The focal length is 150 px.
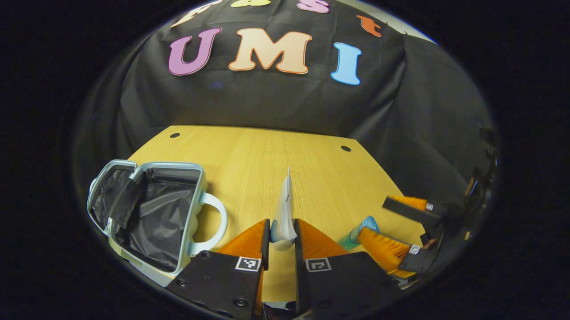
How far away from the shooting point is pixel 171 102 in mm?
512

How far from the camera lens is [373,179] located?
46.8 centimetres

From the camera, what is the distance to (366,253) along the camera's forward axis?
62 mm

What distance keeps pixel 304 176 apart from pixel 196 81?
687mm

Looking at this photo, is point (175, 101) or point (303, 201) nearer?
point (303, 201)

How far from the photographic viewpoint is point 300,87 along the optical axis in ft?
1.876

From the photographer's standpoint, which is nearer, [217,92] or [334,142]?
[217,92]

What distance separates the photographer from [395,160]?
694 millimetres

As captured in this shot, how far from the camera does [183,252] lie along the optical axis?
0.140 meters

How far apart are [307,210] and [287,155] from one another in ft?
0.850

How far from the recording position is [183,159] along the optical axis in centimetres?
41.4

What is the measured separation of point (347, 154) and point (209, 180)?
22.26 inches

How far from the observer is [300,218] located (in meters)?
0.306

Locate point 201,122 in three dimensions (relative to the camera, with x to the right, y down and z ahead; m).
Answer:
(-0.439, -0.243, 0.635)

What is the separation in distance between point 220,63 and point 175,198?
63.0cm

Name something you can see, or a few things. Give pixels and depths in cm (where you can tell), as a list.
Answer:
- bare wooden table (276, 151): 53.6 cm
- open suitcase (151, 213)

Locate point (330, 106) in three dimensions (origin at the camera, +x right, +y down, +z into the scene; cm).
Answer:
(23.3, -32.8, 64.9)

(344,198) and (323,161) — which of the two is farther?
(323,161)
